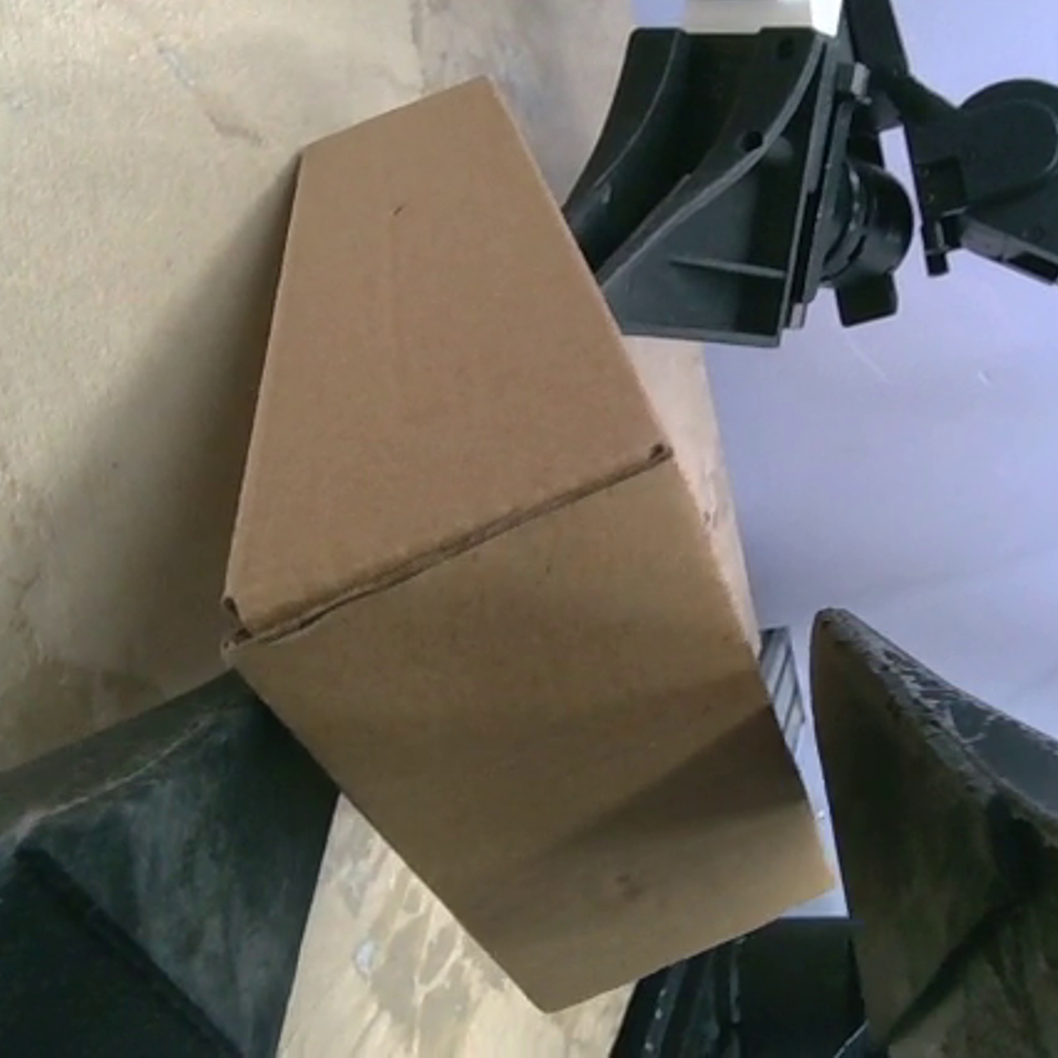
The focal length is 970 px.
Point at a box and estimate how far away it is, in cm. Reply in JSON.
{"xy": [485, 604], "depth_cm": 10.5}
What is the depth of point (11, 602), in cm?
15.2
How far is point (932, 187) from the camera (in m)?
0.390
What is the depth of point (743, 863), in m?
0.137
